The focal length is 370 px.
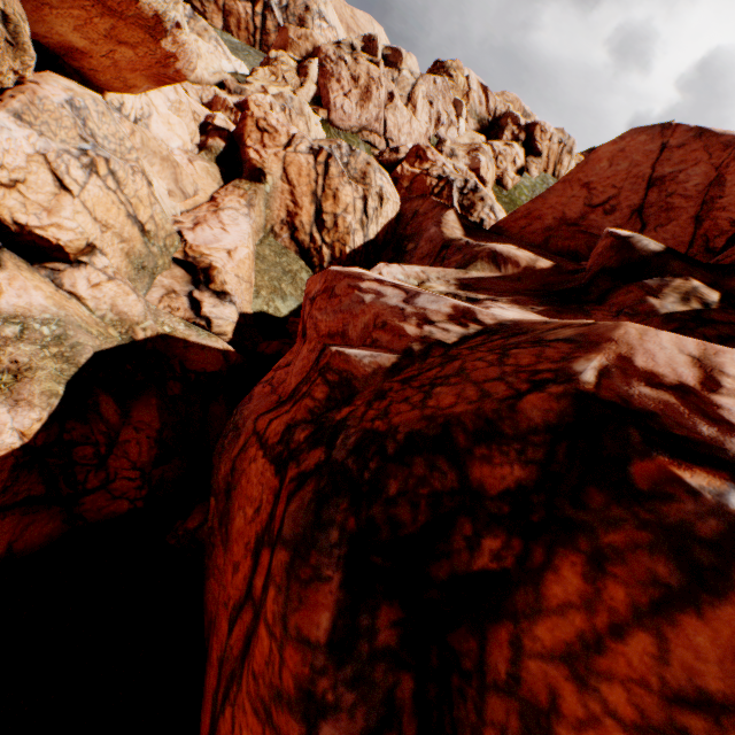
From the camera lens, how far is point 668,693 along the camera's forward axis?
271 centimetres

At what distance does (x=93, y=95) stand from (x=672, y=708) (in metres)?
20.4

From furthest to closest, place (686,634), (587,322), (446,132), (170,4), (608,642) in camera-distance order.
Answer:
(446,132) → (170,4) → (587,322) → (608,642) → (686,634)

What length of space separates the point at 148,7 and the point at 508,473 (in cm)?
1776

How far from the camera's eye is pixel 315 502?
4.84 m

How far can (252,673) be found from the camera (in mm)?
4855

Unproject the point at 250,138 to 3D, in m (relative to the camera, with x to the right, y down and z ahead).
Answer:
(-7.54, -14.82, 23.77)

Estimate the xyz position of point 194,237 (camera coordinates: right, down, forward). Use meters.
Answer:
(-8.33, -6.28, 17.72)

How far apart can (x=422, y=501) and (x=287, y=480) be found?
2184 millimetres

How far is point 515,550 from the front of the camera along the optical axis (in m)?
4.06

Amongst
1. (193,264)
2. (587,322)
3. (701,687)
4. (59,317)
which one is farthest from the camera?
(193,264)

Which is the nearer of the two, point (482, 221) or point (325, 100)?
point (482, 221)

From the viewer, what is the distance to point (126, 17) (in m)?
12.4

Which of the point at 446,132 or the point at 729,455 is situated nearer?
the point at 729,455

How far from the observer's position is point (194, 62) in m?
15.2

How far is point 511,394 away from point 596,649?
98.5 inches

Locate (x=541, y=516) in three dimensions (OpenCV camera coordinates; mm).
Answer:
(1867, 1596, 3943)

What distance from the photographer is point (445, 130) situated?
46.5 metres

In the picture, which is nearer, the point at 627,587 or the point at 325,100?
the point at 627,587

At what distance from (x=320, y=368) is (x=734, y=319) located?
12038 mm

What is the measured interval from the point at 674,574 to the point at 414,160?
3615 cm

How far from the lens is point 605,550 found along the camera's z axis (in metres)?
3.37

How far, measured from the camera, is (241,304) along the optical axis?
58.7 feet
